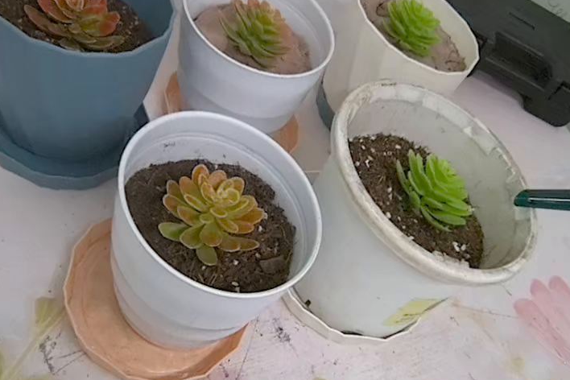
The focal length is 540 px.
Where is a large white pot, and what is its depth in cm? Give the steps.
Pixel: (376, 282)
Endpoints: (316, 196), (534, 237)
Apparent span = sqrt((534 - 316)^2 + (237 - 196)^2) = 222 px
True span ≈ 16.0 cm
Distance from the camera = focal length * true span / apparent span = 540 * 16.0 / 222 = 38.9 cm
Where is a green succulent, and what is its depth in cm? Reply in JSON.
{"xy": [435, 187], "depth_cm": 40.3}
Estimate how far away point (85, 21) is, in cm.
38.3
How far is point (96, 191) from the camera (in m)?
0.438
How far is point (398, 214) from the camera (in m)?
0.399
